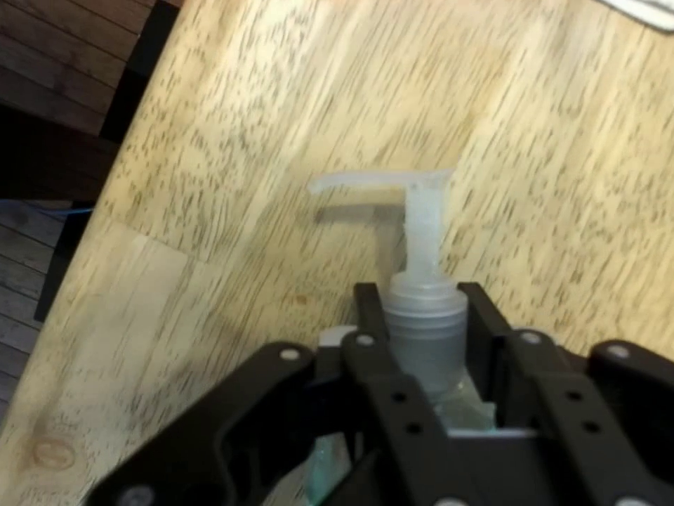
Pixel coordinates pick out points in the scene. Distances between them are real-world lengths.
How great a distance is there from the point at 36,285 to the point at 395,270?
1.118 m

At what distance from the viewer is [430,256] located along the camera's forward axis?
160 mm

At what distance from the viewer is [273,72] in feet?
0.576

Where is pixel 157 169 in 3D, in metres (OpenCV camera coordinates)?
(-0.062, -0.029, 0.176)

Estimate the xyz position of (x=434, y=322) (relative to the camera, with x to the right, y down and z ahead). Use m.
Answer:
(0.029, 0.021, 0.153)

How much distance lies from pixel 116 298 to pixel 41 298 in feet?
3.190

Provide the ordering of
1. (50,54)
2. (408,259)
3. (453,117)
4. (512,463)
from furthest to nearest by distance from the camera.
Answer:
(50,54) > (453,117) > (408,259) > (512,463)

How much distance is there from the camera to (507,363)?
12.3cm

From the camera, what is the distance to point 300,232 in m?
0.183

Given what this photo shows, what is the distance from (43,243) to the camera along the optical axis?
3.544 ft

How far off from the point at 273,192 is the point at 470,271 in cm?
7.7

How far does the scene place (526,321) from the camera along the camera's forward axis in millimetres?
195

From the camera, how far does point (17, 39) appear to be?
3.390 feet

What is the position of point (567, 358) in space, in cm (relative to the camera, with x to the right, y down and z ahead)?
(5.8, 2.7, 13.2)

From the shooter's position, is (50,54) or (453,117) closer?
(453,117)

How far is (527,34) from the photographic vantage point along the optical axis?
0.599ft

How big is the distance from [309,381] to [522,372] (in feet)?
0.154

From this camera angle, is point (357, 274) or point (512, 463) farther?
point (357, 274)

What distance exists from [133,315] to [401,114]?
118 mm

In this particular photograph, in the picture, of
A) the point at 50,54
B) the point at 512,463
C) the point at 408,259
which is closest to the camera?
the point at 512,463

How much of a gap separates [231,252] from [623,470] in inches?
5.33

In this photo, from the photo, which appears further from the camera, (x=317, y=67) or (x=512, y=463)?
(x=317, y=67)

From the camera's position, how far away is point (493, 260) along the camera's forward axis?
19.1cm
